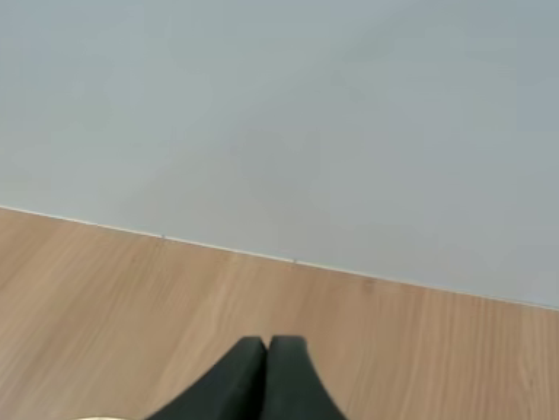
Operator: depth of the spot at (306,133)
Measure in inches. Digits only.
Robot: 16.6
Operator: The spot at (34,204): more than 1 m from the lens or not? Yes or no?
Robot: No.
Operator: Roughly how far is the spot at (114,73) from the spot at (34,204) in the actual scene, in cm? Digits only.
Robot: 23.4
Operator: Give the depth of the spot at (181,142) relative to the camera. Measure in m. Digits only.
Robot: 0.474
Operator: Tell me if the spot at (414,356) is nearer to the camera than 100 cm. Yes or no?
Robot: Yes.
